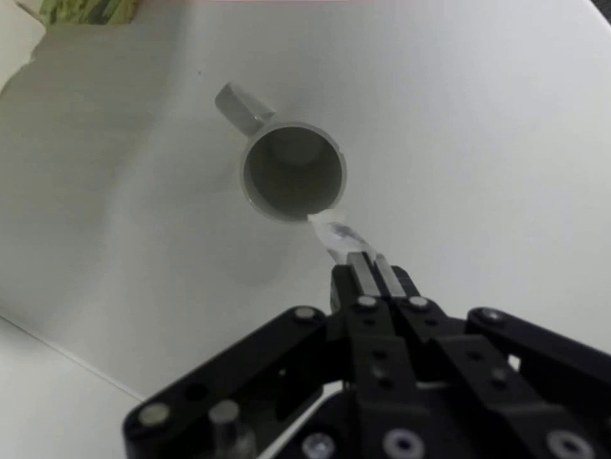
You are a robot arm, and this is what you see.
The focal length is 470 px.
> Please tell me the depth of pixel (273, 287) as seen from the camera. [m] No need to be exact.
approximately 0.46 meters
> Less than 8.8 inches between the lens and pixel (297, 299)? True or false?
false
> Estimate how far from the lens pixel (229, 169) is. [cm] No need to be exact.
approximately 40 centimeters
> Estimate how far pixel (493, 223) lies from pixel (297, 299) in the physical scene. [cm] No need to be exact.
approximately 19 centimeters
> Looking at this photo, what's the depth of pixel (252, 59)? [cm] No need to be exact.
approximately 36 centimeters
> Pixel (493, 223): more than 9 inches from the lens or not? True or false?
true
